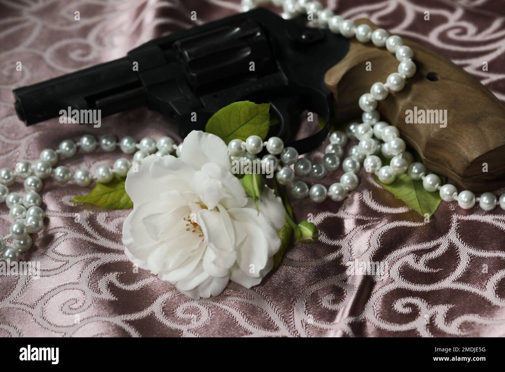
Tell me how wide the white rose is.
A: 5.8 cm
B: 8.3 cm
B

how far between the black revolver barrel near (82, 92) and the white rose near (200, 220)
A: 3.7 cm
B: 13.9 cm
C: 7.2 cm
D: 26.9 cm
B

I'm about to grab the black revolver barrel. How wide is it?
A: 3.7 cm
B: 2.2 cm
B

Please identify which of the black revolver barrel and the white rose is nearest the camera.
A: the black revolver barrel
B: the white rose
B

